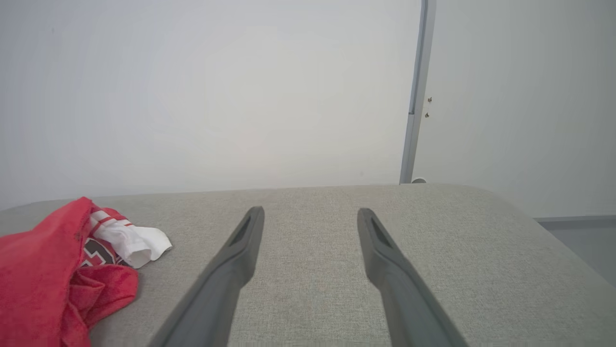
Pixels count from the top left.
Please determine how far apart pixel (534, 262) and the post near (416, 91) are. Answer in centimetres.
About 41.1 cm, straight-line.
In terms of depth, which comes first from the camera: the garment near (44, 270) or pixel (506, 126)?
The garment near (44, 270), by the look of it.
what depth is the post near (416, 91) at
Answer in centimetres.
About 55.2 cm.
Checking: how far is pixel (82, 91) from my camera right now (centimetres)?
It's 52.3 cm away.
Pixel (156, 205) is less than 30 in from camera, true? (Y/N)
Y
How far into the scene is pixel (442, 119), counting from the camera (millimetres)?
The depth is 611 mm.
